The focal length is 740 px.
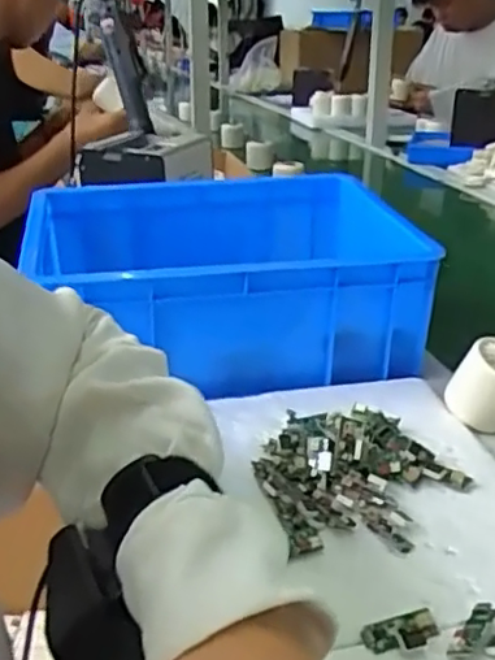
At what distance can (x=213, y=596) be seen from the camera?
0.263 metres

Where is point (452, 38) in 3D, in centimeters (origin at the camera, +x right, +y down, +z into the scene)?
(61.0, -86.4, 220.9)

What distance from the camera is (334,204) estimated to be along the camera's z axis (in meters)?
0.770

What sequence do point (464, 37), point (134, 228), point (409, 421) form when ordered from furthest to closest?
point (464, 37) → point (134, 228) → point (409, 421)

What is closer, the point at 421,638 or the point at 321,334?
the point at 421,638

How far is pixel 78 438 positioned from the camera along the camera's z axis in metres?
0.356

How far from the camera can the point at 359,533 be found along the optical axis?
0.441 meters

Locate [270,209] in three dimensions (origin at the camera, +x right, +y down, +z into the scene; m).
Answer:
(0.025, -0.126, 0.780)

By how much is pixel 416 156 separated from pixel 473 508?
127.4 cm

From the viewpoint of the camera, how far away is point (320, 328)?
0.607m

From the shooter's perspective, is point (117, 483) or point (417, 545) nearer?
point (117, 483)

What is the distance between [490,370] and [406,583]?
205mm

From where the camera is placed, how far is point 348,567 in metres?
0.415

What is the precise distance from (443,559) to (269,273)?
252 millimetres

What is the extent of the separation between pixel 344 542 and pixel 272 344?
0.687 ft

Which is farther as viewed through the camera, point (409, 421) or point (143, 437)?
point (409, 421)

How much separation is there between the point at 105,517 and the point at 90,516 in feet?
0.039

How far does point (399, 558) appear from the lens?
0.424 metres

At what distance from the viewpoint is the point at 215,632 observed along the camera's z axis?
0.253 metres

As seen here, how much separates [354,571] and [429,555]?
49mm

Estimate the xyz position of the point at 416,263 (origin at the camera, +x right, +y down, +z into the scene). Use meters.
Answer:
(0.136, -0.053, 0.593)

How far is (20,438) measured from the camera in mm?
353

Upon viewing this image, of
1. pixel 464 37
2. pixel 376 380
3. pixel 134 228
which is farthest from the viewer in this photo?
pixel 464 37
